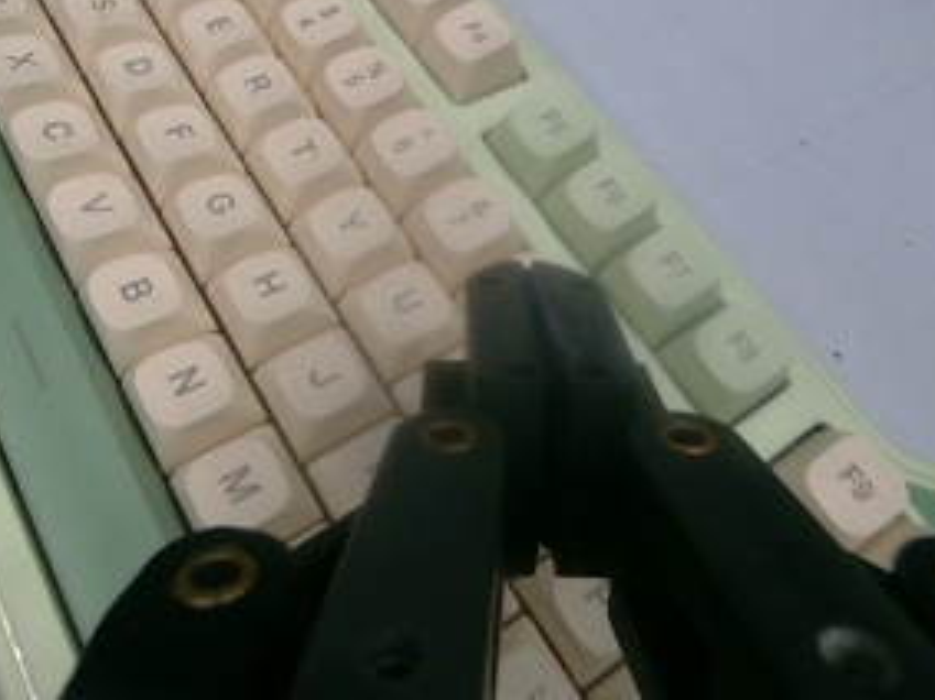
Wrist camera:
Tell me the width of the Ctrl key at column 725, row 361 in the real world.
1.9 cm.
How far from the camera would you say the Ctrl key at column 725, row 361 is?
A) 12.5 cm
B) 6.7 cm
C) 23.4 cm
D) 43.7 cm
A
